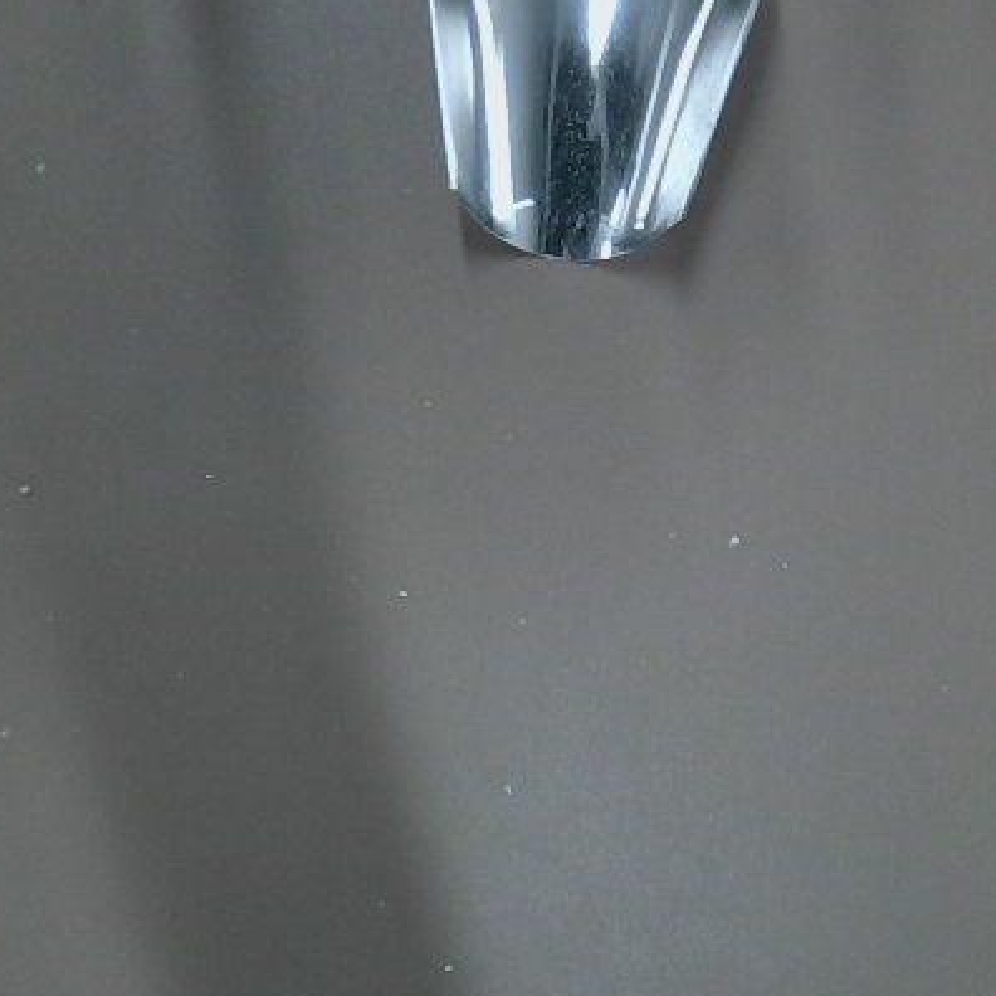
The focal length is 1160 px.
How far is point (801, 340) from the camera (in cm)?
35.2
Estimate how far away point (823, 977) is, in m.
0.366
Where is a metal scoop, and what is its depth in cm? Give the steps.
Position in the image: (594, 59)
Endpoints: (436, 84), (733, 84)
Size in the image = 733 − 436 = 297 px
Physical size ≈ 8.2 cm
Distance = focal length × physical size / size in the image = 1160 × 8.2 / 297 = 32.0 cm
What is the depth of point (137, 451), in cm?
34.9
